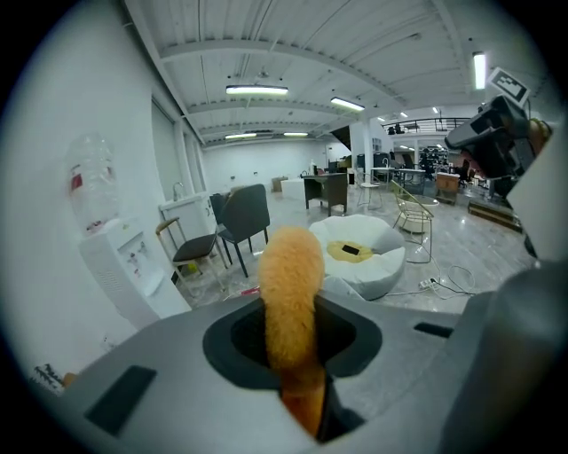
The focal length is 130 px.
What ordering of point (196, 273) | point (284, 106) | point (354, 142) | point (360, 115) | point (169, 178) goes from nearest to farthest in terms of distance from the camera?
point (196, 273) → point (169, 178) → point (284, 106) → point (360, 115) → point (354, 142)

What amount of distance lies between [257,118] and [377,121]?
5.083 metres

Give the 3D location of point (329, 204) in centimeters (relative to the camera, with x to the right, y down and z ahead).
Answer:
(74.1, -35.6, 224.0)

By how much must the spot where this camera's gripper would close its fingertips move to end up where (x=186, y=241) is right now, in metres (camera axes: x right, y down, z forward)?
(-0.947, 0.105, 0.974)

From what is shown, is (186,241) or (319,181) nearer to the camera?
(186,241)

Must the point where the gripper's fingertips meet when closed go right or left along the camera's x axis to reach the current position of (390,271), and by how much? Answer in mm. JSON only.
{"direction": "right", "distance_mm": 685}

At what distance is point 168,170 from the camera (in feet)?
5.863

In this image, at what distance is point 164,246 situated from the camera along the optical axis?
0.765m

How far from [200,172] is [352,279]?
486.2 cm

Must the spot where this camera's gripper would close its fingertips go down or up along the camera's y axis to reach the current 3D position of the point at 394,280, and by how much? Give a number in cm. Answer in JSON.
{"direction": "down", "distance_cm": 32.3}

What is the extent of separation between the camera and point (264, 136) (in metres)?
4.615

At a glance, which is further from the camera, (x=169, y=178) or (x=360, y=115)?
(x=360, y=115)

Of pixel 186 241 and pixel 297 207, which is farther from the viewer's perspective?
pixel 297 207

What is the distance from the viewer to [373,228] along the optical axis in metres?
1.165

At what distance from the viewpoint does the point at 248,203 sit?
94.0 centimetres

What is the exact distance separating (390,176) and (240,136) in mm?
5585

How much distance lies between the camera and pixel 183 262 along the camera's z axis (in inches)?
33.13

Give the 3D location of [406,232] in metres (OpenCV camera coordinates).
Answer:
(1.624, 0.107, 1.453)

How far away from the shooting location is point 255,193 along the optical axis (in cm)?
95.2

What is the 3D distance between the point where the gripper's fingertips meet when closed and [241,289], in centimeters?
112.0

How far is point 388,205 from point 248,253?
2.989 m

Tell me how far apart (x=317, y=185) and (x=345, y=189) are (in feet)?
2.204

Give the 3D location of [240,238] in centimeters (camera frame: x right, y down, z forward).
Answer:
(-35.0, 10.8, 99.0)

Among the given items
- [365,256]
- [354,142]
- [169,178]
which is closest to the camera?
[365,256]

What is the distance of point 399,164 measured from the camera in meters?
3.501

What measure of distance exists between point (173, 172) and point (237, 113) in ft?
8.263

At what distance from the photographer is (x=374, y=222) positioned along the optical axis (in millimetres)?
1204
